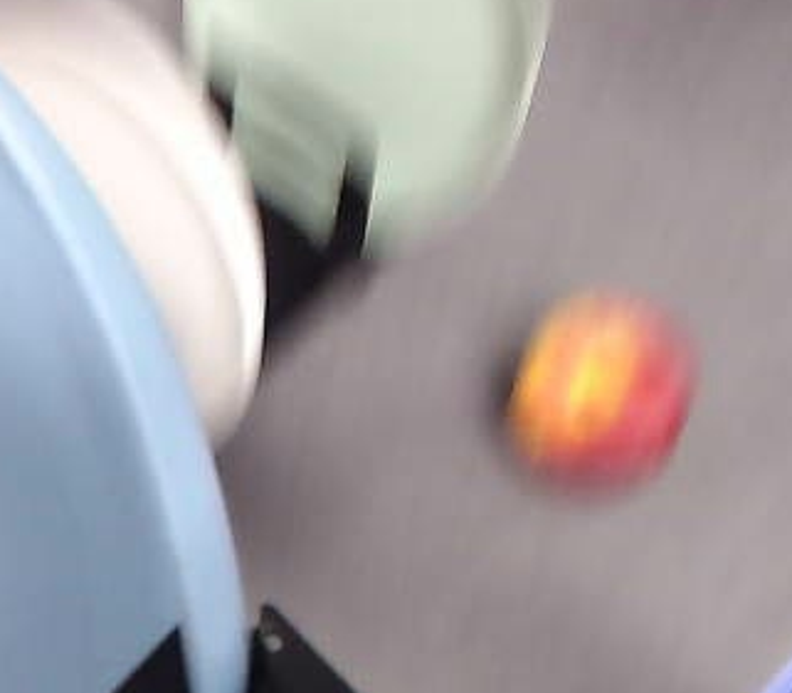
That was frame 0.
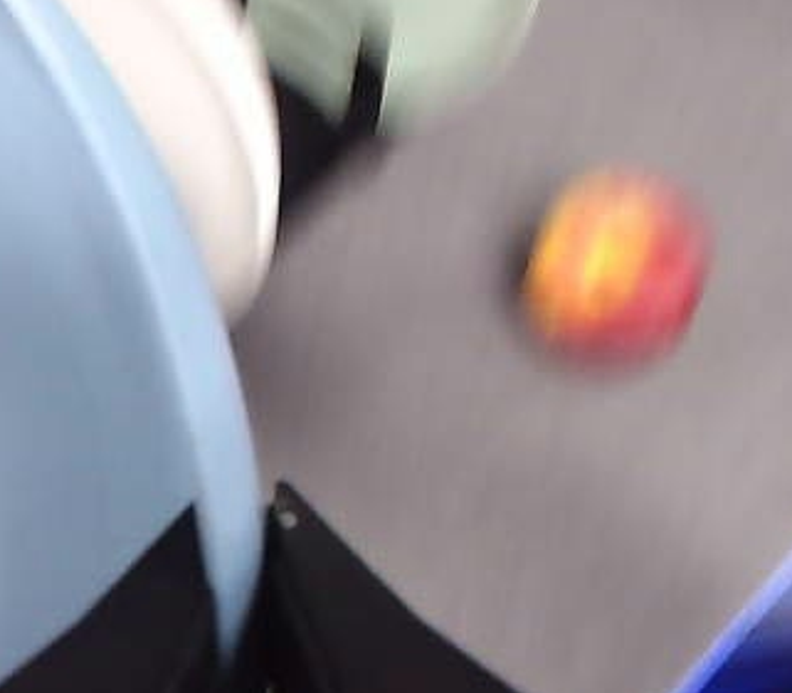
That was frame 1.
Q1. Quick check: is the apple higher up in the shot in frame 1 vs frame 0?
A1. yes

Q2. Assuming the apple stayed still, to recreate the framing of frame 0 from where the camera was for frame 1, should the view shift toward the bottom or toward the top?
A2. toward the top

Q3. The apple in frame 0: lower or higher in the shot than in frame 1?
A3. lower

